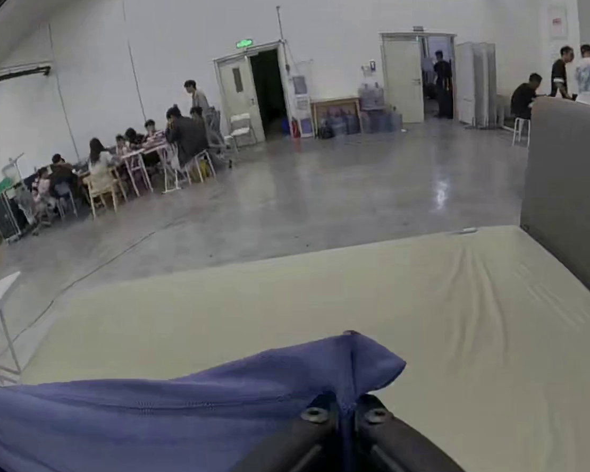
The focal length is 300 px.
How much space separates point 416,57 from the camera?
218.49 inches

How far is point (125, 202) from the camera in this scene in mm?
4816

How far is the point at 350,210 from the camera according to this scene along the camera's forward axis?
2.655 meters

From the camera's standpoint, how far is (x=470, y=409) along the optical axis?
17.31 inches

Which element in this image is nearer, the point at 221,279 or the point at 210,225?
the point at 221,279

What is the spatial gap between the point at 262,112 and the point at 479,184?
510.8 centimetres

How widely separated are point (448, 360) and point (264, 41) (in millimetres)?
6752

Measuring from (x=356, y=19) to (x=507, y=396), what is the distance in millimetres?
6885

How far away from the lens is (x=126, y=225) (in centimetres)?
369.8

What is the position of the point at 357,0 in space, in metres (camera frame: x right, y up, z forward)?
(1.071, 4.957, 5.032)

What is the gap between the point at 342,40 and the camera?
18.010 ft

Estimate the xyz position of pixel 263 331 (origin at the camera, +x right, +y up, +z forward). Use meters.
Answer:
(-0.088, -0.251, 0.773)

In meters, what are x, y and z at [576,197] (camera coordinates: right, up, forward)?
(0.786, 0.135, 0.597)

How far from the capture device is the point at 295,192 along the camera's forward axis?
130.26 inches

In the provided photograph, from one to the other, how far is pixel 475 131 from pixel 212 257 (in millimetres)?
5422

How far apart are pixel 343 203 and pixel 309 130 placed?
3.893m

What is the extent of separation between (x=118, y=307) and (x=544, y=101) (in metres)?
1.642

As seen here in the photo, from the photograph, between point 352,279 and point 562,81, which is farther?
point 562,81

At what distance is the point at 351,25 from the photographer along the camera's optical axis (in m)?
5.310

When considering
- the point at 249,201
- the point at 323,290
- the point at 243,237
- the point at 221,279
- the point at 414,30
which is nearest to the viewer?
the point at 323,290

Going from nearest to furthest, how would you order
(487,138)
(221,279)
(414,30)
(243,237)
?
(221,279) < (243,237) < (487,138) < (414,30)

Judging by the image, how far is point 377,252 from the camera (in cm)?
99.2

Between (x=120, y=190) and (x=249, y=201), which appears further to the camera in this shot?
(x=120, y=190)
